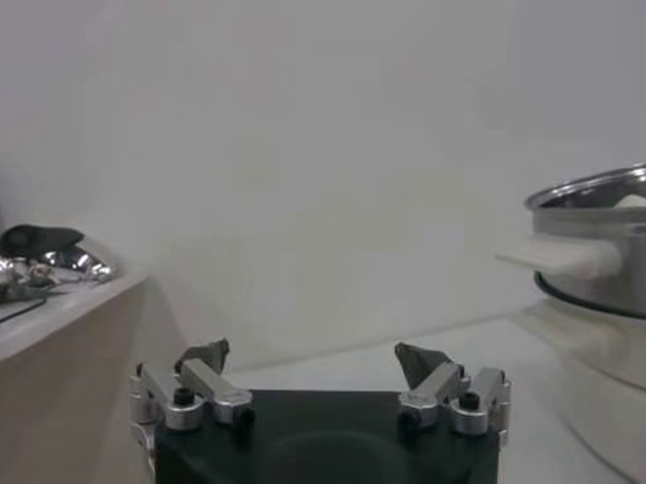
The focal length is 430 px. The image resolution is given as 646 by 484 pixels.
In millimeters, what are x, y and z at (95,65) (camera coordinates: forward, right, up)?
(661, -360, 279)

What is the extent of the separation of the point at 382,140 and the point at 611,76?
1.128 feet

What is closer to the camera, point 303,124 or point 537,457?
point 537,457

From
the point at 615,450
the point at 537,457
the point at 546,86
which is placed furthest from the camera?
the point at 546,86

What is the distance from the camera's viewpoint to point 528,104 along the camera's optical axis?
2.185ft

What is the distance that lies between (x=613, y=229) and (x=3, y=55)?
2.763 feet

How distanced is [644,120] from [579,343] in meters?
0.525

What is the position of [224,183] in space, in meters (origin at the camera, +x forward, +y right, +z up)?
(0.687, -0.159, 0.093)

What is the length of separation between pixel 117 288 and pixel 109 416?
0.301 m

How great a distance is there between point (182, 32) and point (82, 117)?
21.1cm

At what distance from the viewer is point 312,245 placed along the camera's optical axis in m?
0.701

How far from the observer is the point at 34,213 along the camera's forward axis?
692mm

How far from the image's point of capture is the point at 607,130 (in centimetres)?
66.8

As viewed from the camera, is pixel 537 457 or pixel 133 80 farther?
pixel 133 80

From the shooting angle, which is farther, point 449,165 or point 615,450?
point 449,165

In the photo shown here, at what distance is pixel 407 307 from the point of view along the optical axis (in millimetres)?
714

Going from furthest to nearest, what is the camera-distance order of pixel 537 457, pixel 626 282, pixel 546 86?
pixel 546 86, pixel 537 457, pixel 626 282

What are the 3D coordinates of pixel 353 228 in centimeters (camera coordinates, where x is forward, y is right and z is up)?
(69.7, 4.7, 2.2)

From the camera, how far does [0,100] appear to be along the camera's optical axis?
26.25 inches

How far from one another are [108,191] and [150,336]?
0.833 ft

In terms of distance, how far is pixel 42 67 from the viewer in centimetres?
66.1

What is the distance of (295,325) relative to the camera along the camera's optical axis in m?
0.721

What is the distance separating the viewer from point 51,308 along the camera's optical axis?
50.1cm
